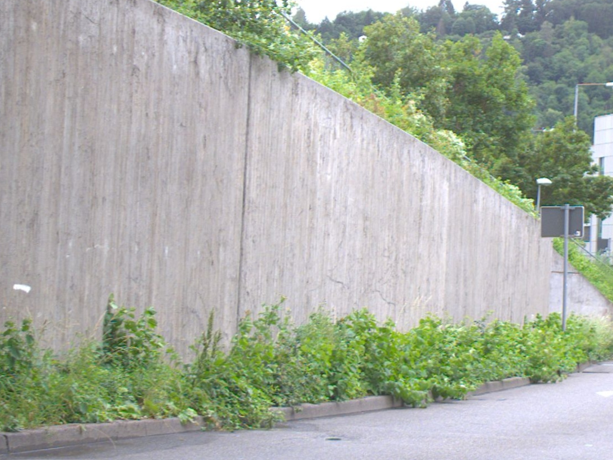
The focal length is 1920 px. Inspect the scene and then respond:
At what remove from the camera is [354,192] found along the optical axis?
23.3m

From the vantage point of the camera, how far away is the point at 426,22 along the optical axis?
170 ft

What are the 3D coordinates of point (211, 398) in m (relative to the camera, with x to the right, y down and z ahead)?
(-0.80, 1.40, 16.06)

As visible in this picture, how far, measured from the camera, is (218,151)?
19.1 metres

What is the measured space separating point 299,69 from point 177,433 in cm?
688

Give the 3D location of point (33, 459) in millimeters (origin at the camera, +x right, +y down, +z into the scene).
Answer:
(-1886, 1580, 13273)

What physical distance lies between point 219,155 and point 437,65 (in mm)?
32023

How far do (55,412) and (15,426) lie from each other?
43cm

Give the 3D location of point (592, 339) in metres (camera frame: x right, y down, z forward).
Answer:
(5.29, 2.02, 35.56)

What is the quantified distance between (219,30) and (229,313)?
2.85 m

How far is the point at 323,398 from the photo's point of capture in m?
18.4

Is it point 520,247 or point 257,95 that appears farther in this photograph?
point 520,247

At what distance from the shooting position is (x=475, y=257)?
101 feet

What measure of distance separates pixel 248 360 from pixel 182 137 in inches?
104

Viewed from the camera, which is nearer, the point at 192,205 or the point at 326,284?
the point at 192,205

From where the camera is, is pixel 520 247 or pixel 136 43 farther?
pixel 520 247

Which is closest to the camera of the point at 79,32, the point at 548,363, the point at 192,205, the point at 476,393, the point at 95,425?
the point at 95,425

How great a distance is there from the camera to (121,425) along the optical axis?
14.4 m

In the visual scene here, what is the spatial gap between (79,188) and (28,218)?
88 cm

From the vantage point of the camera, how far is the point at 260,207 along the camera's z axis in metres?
20.2

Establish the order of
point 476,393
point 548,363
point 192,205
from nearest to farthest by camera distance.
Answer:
point 192,205 → point 476,393 → point 548,363

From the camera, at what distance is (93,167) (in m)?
16.7

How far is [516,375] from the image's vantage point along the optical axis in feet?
84.5
